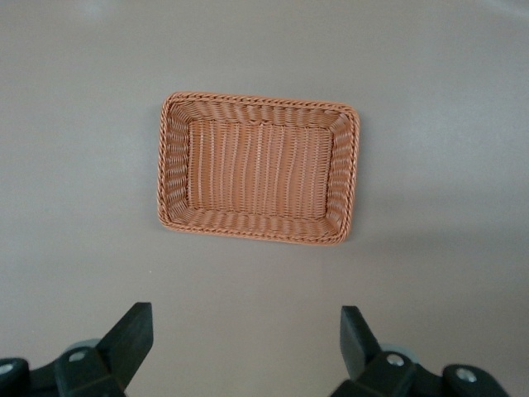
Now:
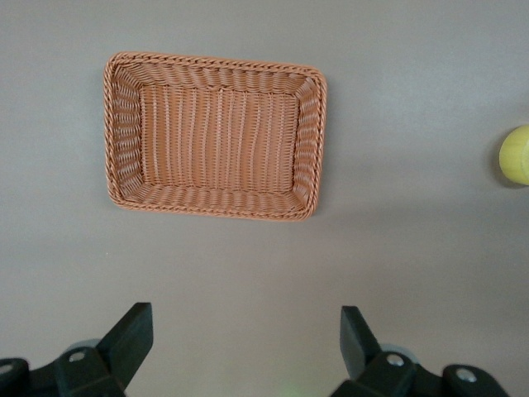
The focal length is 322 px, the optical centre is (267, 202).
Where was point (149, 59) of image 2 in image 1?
[200, 97]
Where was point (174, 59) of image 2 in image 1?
[223, 97]
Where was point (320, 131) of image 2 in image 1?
[353, 162]
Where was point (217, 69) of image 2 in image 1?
[260, 106]
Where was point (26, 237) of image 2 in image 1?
[81, 254]
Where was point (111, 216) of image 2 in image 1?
[157, 237]
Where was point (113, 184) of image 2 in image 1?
[163, 207]
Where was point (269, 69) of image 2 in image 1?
[306, 106]
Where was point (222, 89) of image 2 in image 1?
[263, 124]
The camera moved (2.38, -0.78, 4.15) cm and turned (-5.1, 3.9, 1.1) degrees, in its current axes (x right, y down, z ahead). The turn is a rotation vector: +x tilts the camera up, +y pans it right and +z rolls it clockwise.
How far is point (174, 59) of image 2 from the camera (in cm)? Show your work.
In image 1: (223, 97)
Lens distortion: small
Corrected for the turn = (223, 97) rotated by (5.1, -3.9, -1.1) degrees = (196, 64)
Disparity in x = 196 - 174 = 22 px
Pixels from centre = 196 - 267 = -71 px
Depth = (focal length * move right - pixels from centre * move ahead) / disparity = (322 * 2.38 - (-71) * 4.15) / 22 = (766.36 - (-294.65)) / 22 = 1061.01 / 22 = 48.2 cm
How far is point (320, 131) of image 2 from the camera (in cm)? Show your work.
In image 1: (353, 162)
Lens distortion: small
Corrected for the turn = (353, 162) rotated by (5.1, -3.9, -1.1) degrees = (330, 132)
Disparity in x = 330 - 320 = 10 px
Pixels from centre = 330 - 267 = 63 px
Depth = (focal length * move right - pixels from centre * move ahead) / disparity = (322 * 2.38 - 63 * 4.15) / 10 = (766.36 - 261.45) / 10 = 504.91 / 10 = 50.5 cm
